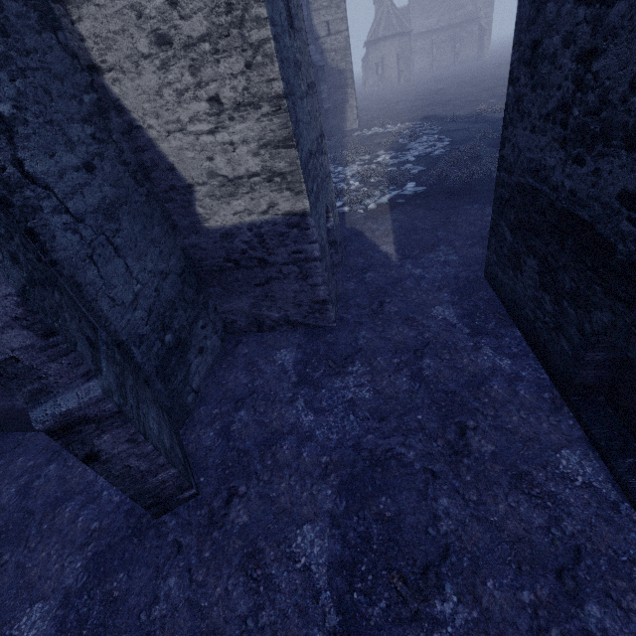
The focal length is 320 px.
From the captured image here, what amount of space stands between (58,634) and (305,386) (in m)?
4.12

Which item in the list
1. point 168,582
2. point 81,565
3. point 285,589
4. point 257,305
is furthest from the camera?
point 257,305

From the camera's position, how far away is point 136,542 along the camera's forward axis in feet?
13.6

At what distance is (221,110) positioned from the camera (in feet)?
14.9

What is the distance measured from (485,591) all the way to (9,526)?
6.41m

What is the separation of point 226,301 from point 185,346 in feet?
4.56

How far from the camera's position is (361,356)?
5965mm

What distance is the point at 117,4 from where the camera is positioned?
394 cm

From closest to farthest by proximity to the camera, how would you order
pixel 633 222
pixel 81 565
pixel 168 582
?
pixel 633 222, pixel 168 582, pixel 81 565

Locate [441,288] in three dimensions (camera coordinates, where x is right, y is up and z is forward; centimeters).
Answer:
(276, 66, 711)

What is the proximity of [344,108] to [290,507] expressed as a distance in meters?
30.9

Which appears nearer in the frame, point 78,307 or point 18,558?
point 78,307

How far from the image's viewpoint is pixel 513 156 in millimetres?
5098

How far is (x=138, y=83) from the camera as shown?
4.44 m

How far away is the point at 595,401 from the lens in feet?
13.8

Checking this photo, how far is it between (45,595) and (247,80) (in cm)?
700

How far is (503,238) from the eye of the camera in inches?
229

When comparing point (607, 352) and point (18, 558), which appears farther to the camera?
point (18, 558)

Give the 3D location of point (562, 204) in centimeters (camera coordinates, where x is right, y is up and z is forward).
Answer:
(299, 139, 388)

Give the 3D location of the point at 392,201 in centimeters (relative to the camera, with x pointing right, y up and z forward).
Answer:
(280, 442, 1204)

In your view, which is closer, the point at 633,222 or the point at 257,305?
the point at 633,222

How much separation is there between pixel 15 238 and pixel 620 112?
5.72m

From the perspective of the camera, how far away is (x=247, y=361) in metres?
6.51
